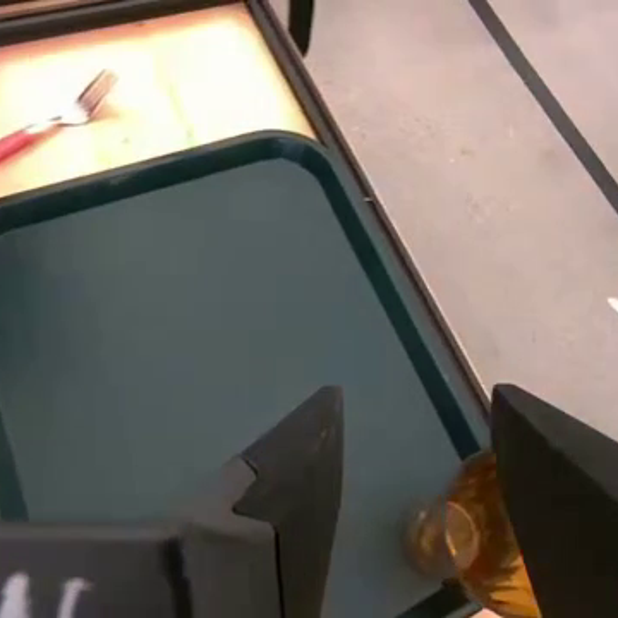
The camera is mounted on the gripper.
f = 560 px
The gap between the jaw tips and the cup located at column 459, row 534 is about 248 mm.
